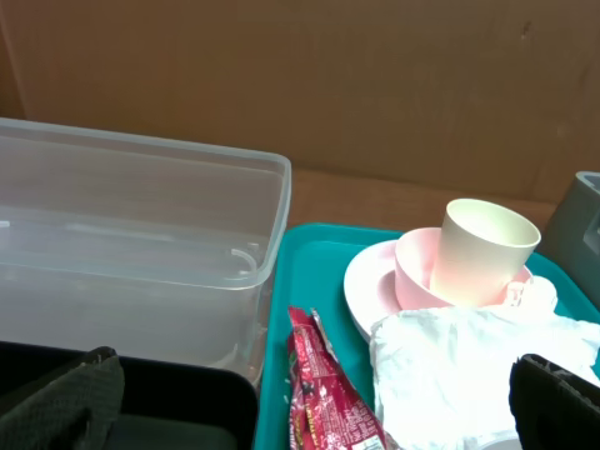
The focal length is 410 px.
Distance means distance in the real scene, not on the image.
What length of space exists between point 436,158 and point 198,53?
36.3cm

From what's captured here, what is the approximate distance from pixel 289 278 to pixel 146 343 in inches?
5.27

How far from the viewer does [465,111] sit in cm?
55.0

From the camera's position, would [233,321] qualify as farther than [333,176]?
No

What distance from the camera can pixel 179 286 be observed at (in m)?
0.243

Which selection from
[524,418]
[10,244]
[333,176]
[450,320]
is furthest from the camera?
[333,176]

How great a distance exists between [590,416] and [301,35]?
1.751ft

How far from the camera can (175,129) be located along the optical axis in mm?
604

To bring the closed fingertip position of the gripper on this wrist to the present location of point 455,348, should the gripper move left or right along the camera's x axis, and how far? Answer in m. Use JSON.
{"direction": "right", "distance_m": 0.096}

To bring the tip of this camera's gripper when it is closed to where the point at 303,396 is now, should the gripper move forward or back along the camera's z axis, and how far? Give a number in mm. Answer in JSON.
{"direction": "forward", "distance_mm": 157}

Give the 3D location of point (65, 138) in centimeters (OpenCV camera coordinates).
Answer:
(-20.9, -7.8, 37.1)

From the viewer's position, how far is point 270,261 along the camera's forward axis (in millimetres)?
229

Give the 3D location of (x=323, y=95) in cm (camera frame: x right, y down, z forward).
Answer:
(3.2, -17.8, 55.8)

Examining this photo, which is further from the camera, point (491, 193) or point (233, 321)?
point (491, 193)

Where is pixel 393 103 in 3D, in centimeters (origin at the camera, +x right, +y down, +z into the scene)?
(12.8, -16.8, 55.3)

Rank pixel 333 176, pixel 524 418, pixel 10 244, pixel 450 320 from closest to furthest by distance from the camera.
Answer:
1. pixel 524 418
2. pixel 450 320
3. pixel 10 244
4. pixel 333 176

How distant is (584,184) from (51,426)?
1.616ft

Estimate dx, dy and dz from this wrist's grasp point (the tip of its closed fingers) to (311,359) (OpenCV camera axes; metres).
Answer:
(0.004, 0.054, 0.171)

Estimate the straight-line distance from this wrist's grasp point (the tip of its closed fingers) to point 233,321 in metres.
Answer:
0.177

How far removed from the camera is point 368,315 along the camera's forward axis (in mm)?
333

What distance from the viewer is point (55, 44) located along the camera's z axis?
0.560 m

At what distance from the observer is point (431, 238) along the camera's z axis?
37.3 cm

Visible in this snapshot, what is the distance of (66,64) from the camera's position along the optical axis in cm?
57.2

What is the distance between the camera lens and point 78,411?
8.0 centimetres

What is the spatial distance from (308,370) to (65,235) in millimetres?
284

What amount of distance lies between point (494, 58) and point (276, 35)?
28.3 cm

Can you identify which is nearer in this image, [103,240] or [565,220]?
[103,240]
